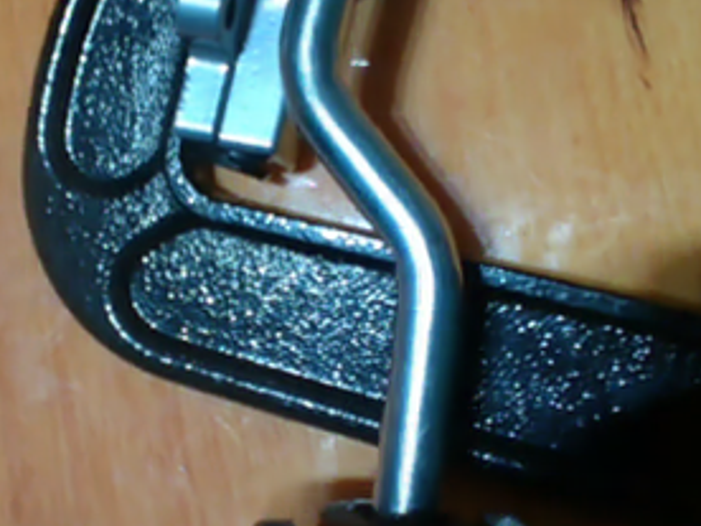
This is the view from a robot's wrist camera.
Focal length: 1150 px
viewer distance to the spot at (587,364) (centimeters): 25.1
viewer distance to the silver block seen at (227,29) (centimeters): 24.0
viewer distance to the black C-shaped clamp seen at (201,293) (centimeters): 26.3
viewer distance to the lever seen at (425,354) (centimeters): 20.0
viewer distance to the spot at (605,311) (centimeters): 25.1
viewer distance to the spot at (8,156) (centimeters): 27.9
